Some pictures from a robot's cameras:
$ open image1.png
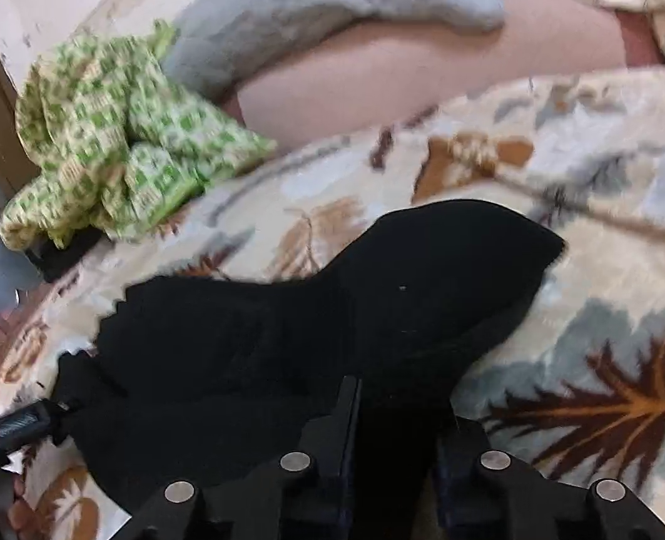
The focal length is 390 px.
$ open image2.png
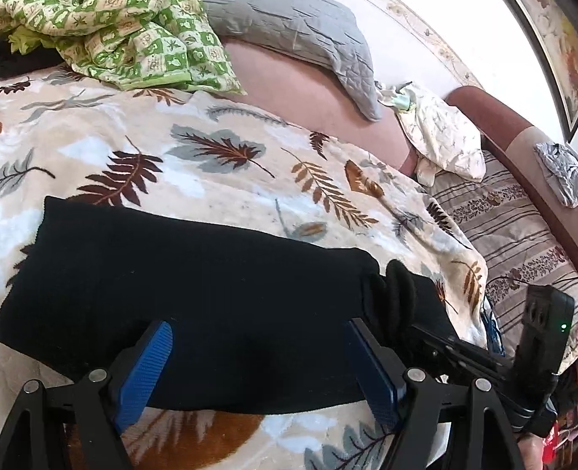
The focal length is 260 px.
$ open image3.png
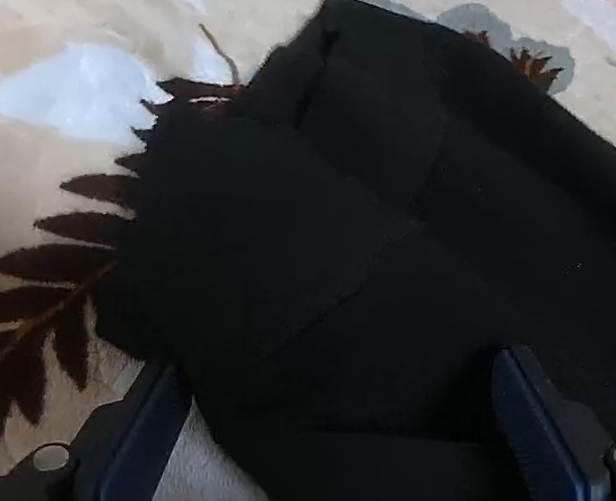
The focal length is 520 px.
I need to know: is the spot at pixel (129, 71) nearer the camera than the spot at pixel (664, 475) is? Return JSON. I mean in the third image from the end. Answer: {"estimate": false}
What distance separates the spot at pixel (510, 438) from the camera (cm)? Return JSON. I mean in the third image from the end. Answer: {"estimate_cm": 14.6}
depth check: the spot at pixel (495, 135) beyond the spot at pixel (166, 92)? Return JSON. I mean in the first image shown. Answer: {"estimate": false}
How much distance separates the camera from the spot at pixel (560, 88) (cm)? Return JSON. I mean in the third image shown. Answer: {"estimate_cm": 24.9}
